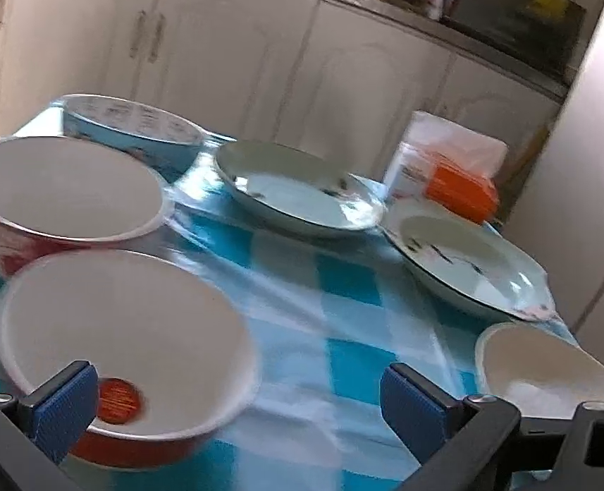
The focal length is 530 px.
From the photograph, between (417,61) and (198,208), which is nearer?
(198,208)

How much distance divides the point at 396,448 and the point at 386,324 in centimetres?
11.5

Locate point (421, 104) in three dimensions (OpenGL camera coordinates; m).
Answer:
(0.315, 0.366, -1.332)

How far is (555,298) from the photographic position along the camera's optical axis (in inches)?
35.67

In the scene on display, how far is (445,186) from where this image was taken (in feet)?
1.844

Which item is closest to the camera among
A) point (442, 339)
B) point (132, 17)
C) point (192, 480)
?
point (192, 480)

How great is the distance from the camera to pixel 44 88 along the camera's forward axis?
1197 millimetres

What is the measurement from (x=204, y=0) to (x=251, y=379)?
1.144 meters

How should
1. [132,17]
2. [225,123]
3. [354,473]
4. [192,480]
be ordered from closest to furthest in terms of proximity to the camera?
[192,480] → [354,473] → [132,17] → [225,123]

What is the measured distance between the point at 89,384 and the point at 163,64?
122.2 centimetres

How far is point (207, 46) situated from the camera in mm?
1199

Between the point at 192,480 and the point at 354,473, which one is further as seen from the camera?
the point at 354,473

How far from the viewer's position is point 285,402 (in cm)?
26.9

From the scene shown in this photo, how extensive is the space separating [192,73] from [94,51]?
0.251 meters

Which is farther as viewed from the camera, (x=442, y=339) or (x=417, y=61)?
(x=417, y=61)

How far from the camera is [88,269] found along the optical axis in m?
0.226

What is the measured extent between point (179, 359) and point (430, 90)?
48.65 inches

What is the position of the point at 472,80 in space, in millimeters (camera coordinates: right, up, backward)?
(457, 432, -1309)

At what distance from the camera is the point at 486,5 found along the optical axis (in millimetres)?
1334

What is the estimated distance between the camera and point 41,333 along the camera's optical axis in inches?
8.03

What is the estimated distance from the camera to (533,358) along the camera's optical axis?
0.372m

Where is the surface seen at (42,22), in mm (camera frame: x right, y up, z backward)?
(-621, 552, -1105)

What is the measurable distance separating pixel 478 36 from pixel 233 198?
1.221 metres
